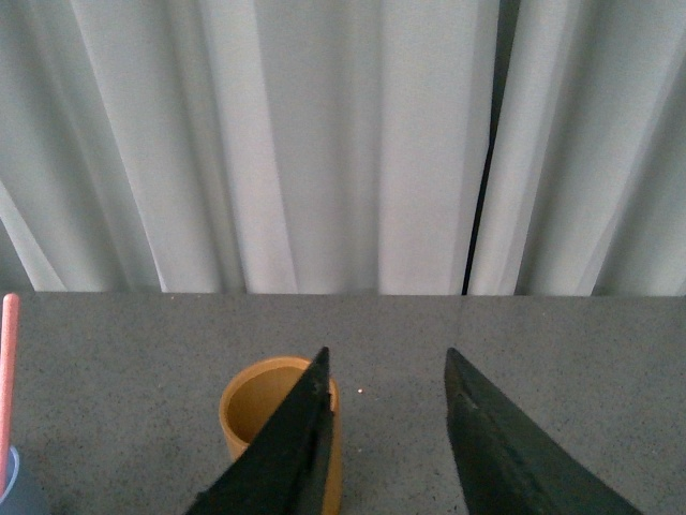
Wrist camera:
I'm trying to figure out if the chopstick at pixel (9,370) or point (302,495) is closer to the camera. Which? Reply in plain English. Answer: Between the chopstick at pixel (9,370) and point (302,495), the one that comes first in depth is point (302,495).
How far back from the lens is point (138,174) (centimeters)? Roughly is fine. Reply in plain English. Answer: Point (138,174) appears at a camera distance of 51 cm.
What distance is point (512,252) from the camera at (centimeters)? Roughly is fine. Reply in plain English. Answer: The camera sees point (512,252) at a depth of 56 cm.
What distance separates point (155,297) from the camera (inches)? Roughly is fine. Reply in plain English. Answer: In this image, the depth of point (155,297) is roughly 24 in.
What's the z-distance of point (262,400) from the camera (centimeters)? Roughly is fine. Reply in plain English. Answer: From the lens, point (262,400) is about 32 cm away.
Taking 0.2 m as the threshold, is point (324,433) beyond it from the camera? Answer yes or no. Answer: no
